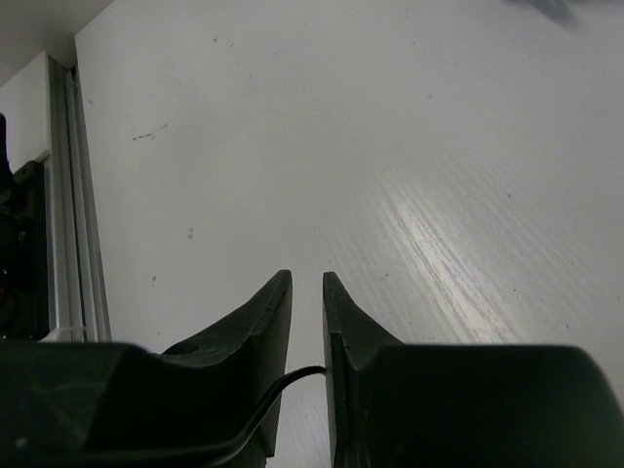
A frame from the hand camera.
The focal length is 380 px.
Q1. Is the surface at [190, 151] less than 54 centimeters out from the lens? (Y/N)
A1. Y

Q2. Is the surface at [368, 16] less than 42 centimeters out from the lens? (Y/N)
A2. Y

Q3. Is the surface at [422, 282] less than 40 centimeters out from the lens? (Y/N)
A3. Y

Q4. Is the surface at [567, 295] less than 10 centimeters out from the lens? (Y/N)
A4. N

